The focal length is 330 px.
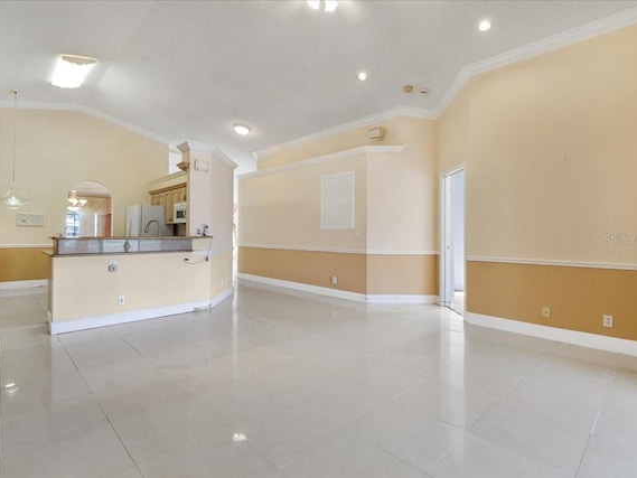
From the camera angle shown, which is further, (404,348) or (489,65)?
(489,65)

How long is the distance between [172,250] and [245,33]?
10.2 ft

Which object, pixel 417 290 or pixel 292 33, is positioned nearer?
pixel 292 33

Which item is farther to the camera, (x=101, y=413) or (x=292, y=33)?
(x=292, y=33)

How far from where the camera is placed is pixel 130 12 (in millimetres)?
4112

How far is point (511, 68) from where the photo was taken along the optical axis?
4.10 metres

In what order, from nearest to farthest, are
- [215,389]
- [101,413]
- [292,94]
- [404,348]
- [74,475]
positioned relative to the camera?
[74,475] → [101,413] → [215,389] → [404,348] → [292,94]

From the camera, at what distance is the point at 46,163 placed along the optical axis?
6.61 m

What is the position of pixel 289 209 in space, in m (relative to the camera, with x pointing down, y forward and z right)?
(-0.62, 7.02, -0.64)

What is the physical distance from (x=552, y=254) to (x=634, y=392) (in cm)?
159

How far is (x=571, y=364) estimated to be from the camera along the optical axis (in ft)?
10.3

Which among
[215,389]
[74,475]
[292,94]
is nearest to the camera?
[74,475]

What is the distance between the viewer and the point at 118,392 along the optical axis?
2.35 metres

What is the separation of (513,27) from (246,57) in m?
3.38

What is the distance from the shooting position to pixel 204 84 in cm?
565

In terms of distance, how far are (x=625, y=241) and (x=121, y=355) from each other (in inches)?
199

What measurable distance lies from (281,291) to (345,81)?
4017mm

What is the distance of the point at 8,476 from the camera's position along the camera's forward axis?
4.93 ft

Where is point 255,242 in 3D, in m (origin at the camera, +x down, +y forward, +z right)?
(0.08, 7.85, -1.52)

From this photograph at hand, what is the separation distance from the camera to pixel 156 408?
7.06ft

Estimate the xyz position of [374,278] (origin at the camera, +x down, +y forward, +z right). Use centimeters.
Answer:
(68, 573, 95)

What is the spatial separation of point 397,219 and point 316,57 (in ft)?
9.28

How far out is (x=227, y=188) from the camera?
5.90m
